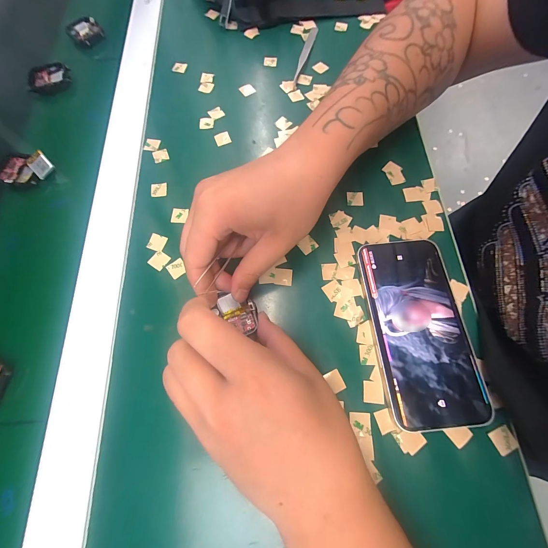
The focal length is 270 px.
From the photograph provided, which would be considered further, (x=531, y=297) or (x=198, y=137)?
(x=198, y=137)

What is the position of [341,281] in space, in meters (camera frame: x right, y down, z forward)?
(0.058, 0.006, 0.233)

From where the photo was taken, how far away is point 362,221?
0.831 feet

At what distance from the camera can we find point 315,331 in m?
0.221

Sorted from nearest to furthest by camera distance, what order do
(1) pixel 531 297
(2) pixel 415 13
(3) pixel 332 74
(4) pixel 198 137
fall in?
(1) pixel 531 297 → (2) pixel 415 13 → (4) pixel 198 137 → (3) pixel 332 74

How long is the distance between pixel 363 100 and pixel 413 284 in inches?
5.80

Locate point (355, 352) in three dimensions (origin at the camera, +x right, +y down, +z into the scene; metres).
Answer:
(0.065, 0.062, 0.214)

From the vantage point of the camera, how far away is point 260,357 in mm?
142

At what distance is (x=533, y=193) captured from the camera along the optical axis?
0.199m

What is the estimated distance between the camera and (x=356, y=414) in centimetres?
19.9

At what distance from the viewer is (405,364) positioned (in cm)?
20.2

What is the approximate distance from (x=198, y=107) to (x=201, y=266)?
0.225 meters

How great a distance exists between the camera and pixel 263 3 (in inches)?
13.87

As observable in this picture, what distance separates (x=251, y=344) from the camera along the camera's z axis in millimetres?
145

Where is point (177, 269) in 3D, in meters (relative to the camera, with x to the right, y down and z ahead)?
(-0.085, -0.004, 0.239)

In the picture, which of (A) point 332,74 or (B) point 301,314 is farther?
(A) point 332,74

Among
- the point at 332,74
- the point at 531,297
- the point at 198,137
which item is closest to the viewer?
the point at 531,297

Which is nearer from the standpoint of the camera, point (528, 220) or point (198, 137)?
point (528, 220)

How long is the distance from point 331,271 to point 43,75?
0.418m

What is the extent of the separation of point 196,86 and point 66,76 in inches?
6.57

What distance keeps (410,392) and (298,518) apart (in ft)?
0.364

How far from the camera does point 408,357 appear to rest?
204mm

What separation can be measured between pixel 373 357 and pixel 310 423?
9.3 centimetres
